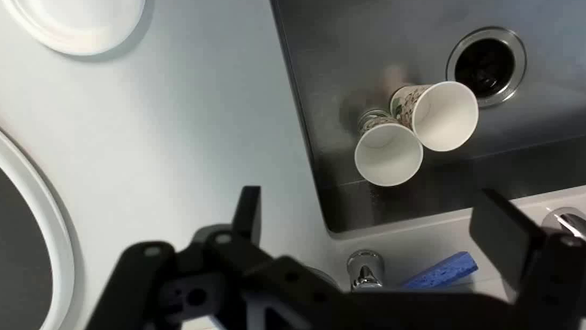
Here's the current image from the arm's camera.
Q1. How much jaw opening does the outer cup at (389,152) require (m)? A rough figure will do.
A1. The breadth of the outer cup at (389,152) is about 0.09 meters.

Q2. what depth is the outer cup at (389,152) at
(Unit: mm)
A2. The estimated depth of the outer cup at (389,152) from the camera is 540 millimeters.

